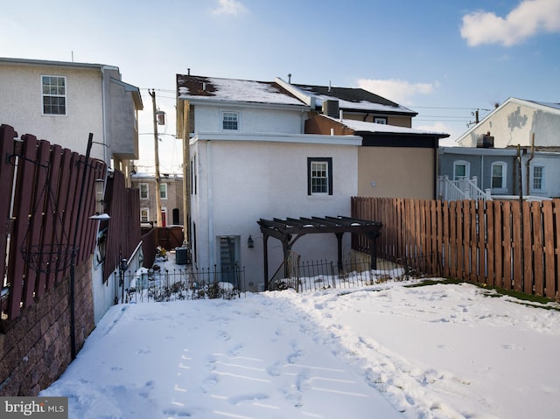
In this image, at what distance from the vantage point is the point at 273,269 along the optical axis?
14.1 meters

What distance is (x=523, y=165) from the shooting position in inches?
875

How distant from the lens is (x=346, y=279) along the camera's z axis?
10.1 meters

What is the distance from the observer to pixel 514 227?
786 centimetres

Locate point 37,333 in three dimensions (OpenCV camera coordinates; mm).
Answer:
(-2291, 1172, 3604)

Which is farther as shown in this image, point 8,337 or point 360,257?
point 360,257

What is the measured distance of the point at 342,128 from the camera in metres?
16.5

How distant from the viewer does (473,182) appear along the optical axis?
17.6m

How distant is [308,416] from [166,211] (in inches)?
1410

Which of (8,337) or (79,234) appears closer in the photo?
(8,337)

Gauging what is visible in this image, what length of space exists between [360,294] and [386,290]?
65 cm

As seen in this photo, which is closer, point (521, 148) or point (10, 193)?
point (10, 193)

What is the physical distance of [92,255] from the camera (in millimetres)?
6180

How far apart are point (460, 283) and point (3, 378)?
27.9 feet

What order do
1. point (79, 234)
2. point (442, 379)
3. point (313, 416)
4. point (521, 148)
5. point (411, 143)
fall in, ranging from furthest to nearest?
point (521, 148), point (411, 143), point (79, 234), point (442, 379), point (313, 416)

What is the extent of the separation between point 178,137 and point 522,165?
21.8 m

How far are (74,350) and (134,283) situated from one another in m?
6.32

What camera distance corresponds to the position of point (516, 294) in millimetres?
7520

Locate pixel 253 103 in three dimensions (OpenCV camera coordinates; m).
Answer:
(-1.36, -5.41, 19.50)

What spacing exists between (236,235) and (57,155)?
10195mm

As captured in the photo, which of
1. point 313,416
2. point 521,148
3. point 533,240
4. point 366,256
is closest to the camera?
point 313,416

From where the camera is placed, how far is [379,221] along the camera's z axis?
12734 mm

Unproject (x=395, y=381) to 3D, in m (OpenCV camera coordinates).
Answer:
(1.22, 1.83, 4.05)
